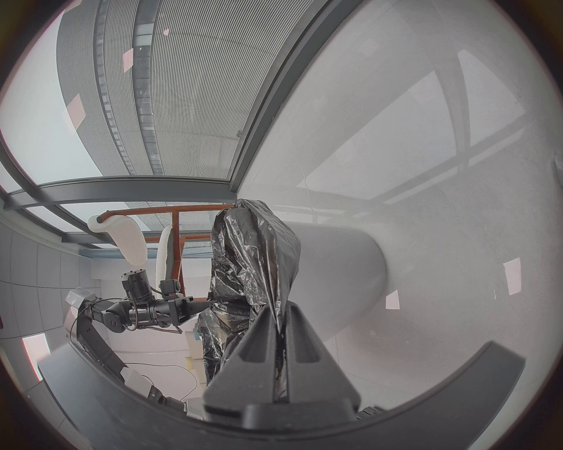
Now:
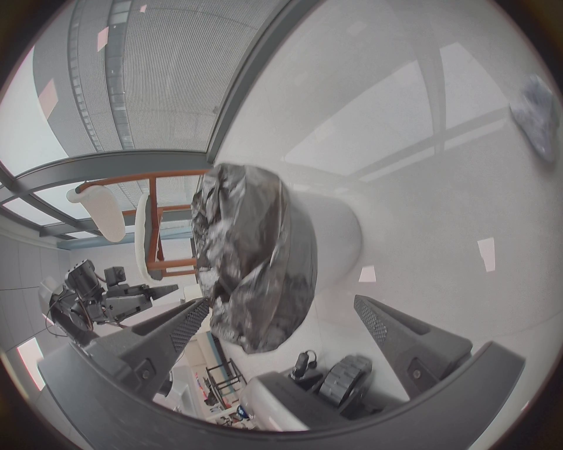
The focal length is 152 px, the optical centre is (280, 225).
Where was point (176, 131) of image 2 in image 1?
[200, 160]
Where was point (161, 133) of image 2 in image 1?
[185, 162]
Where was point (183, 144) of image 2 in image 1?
[206, 173]
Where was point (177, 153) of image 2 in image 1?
[201, 181]
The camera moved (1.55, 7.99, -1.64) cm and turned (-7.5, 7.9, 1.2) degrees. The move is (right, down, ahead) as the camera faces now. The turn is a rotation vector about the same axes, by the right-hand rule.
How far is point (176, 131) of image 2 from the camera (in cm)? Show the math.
Same point in image 1: (200, 160)
Lens distortion: too large to triangulate
Depth by eye ≈ 69.7 cm
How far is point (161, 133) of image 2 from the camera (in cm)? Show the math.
Same point in image 1: (185, 162)
Lens distortion: too large to triangulate
Depth by eye ≈ 67.0 cm
